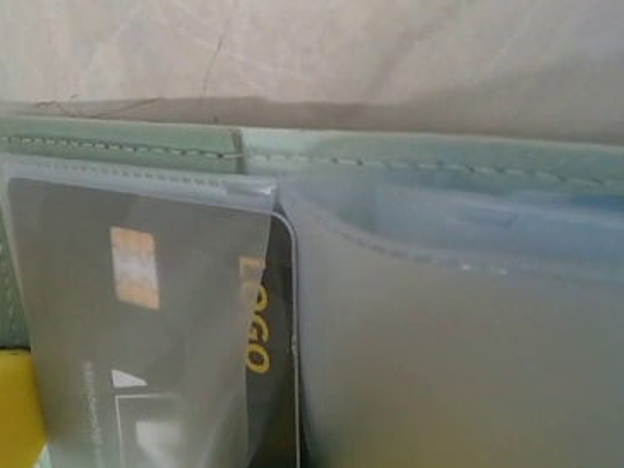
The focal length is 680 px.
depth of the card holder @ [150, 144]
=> 9.3 cm.
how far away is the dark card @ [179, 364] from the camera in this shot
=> The camera is 9.4 cm from the dark card @ [179, 364].
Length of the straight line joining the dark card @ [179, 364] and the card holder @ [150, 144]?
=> Around 3.1 cm.
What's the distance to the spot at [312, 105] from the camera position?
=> Around 8.0 cm.
